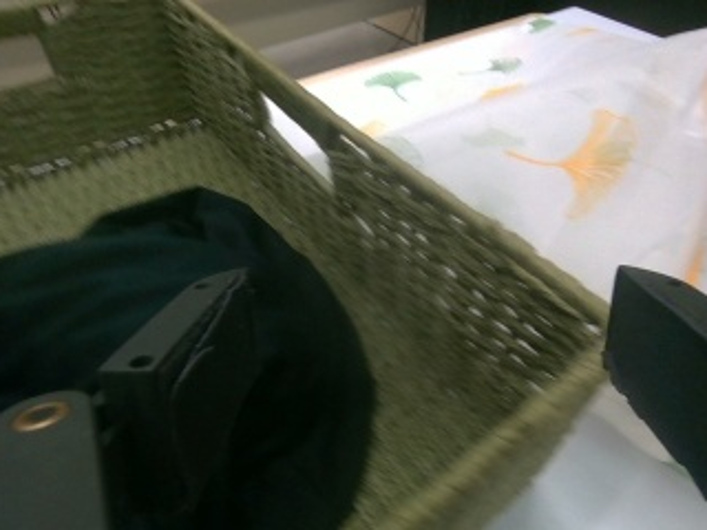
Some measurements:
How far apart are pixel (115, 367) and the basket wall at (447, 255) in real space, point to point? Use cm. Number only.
14.3
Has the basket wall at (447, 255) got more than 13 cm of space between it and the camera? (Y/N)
Y
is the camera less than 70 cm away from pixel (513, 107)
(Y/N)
Y
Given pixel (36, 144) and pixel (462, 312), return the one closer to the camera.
pixel (462, 312)
